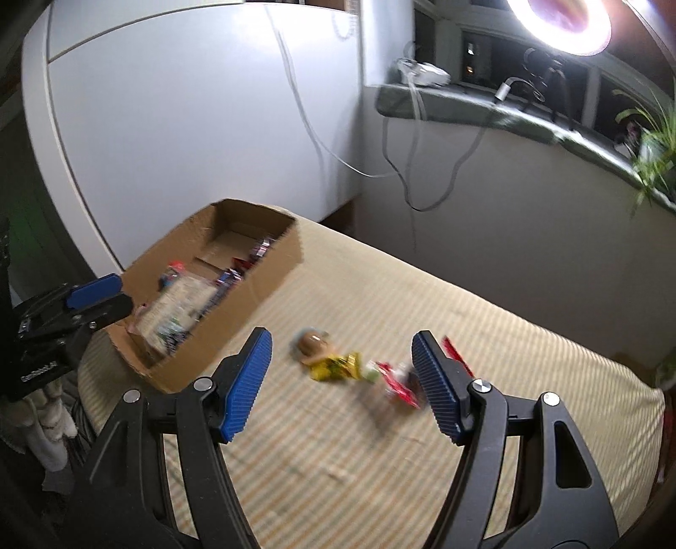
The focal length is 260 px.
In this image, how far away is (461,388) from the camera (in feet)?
0.233

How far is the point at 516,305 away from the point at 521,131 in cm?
44.7

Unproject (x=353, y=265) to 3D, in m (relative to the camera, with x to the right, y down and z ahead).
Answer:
(0.019, -0.002, 0.342)

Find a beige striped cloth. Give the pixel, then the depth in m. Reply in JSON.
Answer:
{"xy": [380, 443], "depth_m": 0.185}

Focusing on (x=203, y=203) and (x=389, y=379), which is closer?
(x=389, y=379)

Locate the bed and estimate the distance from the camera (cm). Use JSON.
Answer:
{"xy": [527, 350], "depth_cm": 22.7}

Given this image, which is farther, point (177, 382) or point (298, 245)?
point (298, 245)

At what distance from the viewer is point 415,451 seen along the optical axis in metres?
0.175

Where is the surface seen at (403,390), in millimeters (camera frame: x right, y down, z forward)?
(55, 105, 198)

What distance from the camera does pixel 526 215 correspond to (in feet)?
1.480

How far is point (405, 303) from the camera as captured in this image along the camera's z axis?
0.292m

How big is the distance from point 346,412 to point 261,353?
0.488ft

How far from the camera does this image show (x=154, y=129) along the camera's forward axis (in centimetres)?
24.9

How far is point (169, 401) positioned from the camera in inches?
2.56

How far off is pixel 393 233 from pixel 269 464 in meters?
0.665

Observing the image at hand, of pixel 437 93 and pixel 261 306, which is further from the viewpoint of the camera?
pixel 437 93

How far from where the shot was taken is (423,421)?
19.5 cm

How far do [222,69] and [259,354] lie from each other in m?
0.407

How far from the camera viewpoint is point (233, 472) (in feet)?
0.524
